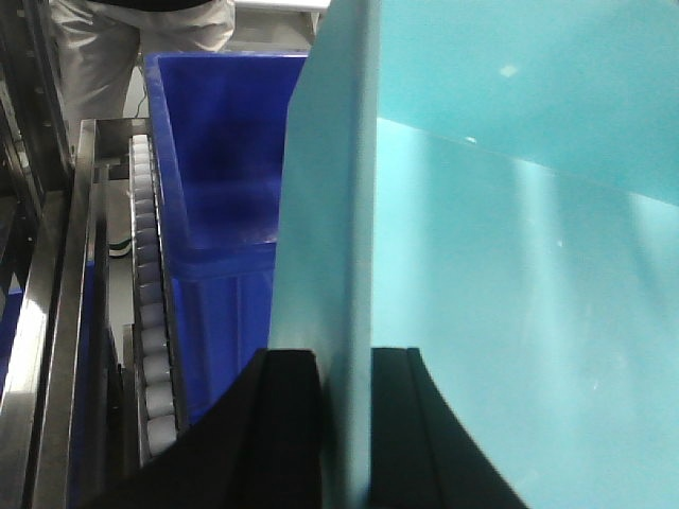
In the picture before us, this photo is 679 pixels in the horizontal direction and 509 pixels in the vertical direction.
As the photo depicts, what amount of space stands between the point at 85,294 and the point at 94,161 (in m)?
0.292

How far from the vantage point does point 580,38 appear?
240mm

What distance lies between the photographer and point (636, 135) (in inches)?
10.40

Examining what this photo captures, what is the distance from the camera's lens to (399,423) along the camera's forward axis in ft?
0.277

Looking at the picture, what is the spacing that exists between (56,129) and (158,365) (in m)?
0.361

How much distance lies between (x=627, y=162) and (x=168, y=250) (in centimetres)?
27.0

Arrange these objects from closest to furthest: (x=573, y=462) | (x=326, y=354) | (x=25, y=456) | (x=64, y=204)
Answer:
(x=326, y=354) < (x=573, y=462) < (x=25, y=456) < (x=64, y=204)

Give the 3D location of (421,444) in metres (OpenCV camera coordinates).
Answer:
(0.014, 0.032, 0.080)

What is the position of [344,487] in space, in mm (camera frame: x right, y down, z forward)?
(3, 39, 80)

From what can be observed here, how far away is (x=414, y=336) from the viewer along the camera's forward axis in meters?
0.215

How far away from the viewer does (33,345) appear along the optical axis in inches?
18.10

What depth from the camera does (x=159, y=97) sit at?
23.66 inches

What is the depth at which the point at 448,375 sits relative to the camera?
0.689ft

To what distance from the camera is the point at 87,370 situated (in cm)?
47.2

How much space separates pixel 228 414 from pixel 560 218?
0.222m

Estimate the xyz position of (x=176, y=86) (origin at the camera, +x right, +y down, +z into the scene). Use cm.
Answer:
(-20.6, -19.8, 71.9)

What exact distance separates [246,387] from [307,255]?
2.54 inches

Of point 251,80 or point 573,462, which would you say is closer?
point 573,462

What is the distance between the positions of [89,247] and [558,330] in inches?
21.18

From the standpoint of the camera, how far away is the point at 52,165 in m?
0.688

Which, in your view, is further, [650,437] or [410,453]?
[650,437]

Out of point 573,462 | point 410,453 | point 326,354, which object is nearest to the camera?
point 410,453

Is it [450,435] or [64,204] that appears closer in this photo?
[450,435]
